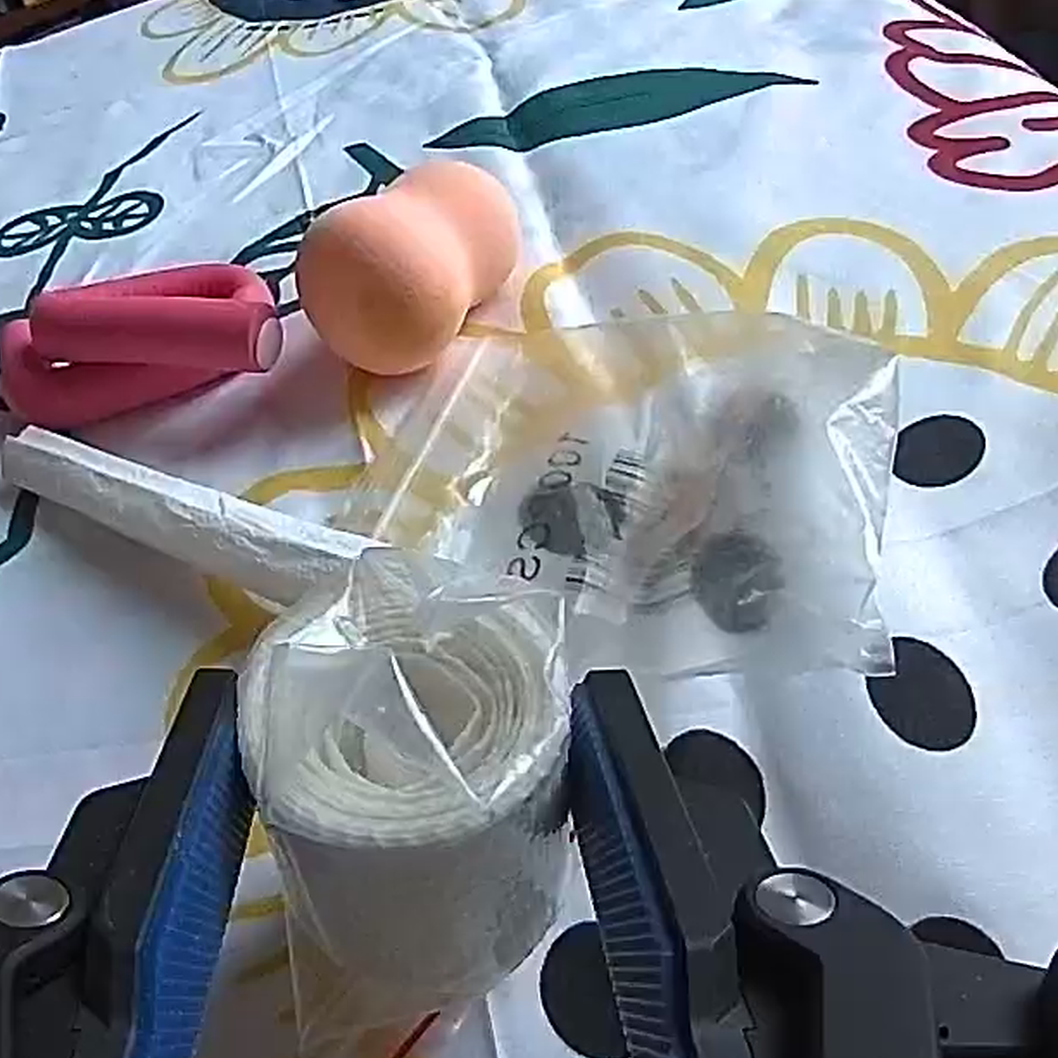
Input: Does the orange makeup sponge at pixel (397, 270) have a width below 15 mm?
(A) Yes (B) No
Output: B
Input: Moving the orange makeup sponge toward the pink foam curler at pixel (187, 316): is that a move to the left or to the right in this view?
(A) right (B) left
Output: B
